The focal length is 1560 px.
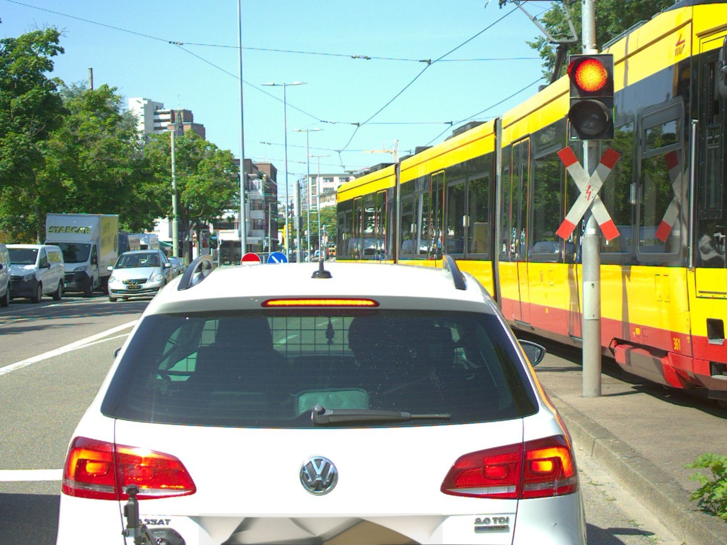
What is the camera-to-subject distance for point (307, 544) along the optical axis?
4.49 meters

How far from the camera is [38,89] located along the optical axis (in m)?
55.8

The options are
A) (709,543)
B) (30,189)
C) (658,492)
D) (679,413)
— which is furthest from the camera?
(30,189)

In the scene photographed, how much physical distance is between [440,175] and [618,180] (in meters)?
15.9

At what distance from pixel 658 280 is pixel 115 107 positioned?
203 feet

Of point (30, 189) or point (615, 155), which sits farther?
point (30, 189)

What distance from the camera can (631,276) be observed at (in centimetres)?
1423

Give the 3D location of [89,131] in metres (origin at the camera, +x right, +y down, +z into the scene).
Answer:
(-11.28, -5.79, 64.00)

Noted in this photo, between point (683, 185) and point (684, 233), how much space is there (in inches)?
17.3

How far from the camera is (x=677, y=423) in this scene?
11.9 meters

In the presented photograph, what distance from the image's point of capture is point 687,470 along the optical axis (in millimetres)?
9458

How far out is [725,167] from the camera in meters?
12.0

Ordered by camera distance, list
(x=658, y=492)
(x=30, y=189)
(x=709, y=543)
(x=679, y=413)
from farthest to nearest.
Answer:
(x=30, y=189) → (x=679, y=413) → (x=658, y=492) → (x=709, y=543)

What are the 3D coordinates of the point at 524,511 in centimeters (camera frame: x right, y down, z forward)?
(46, 68, 448)

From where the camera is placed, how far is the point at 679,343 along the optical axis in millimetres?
12639

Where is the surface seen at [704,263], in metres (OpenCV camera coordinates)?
(2.65, -0.07, 12.10)

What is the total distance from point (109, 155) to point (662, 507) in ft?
187

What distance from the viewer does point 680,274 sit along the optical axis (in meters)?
12.4

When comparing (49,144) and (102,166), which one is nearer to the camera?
(49,144)

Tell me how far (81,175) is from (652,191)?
52548mm

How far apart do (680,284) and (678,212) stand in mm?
914

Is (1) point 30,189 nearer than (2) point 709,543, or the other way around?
(2) point 709,543

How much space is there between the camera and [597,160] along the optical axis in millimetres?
13542
